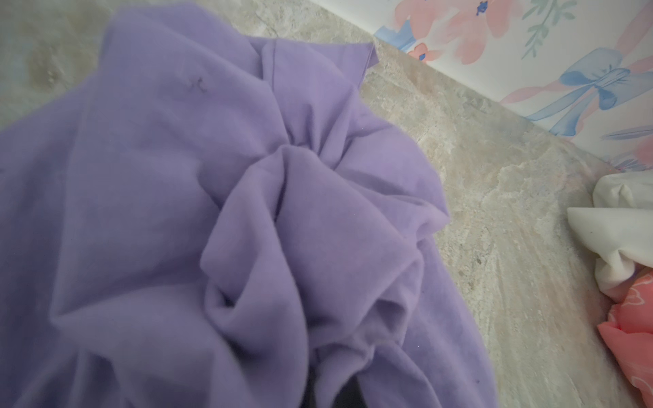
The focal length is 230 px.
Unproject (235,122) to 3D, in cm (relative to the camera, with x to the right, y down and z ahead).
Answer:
(-3.7, -3.5, 9.8)

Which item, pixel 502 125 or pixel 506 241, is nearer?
pixel 506 241

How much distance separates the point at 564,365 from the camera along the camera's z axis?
212mm

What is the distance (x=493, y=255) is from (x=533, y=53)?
26.8cm

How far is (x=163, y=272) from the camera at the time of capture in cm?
8.6

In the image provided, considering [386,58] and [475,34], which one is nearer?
[386,58]

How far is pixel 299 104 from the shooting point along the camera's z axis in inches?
5.07

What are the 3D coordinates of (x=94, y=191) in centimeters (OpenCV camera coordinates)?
(-7.4, -0.5, 7.4)

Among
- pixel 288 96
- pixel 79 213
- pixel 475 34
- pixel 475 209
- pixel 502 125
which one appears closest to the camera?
pixel 79 213

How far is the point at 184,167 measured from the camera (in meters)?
0.088

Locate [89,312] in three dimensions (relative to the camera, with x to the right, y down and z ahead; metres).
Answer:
(-0.073, 0.030, 0.071)

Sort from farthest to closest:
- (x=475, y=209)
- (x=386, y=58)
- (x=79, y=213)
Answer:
(x=386, y=58), (x=475, y=209), (x=79, y=213)

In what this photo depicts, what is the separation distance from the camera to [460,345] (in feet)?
0.401

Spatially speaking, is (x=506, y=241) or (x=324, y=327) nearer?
(x=324, y=327)

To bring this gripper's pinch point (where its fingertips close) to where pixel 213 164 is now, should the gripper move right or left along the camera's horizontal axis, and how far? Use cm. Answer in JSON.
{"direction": "left", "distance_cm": 4.4}

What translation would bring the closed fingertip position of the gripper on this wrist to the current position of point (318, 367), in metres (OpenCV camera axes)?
(0.000, -0.004, -0.022)

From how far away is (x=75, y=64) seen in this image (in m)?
0.131

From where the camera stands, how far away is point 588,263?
0.937ft

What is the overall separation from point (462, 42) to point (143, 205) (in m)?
0.376

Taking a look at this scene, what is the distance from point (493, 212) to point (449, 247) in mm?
86

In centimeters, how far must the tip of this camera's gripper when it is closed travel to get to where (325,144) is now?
9.8

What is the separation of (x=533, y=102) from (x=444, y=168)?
0.905ft

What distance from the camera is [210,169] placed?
0.094 m

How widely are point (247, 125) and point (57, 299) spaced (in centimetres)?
8.5

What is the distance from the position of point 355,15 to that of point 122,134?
0.951 ft

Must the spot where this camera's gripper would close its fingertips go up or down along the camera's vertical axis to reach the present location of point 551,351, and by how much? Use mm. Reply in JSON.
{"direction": "down", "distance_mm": 72}

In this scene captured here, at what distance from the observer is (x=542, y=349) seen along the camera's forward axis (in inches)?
8.17
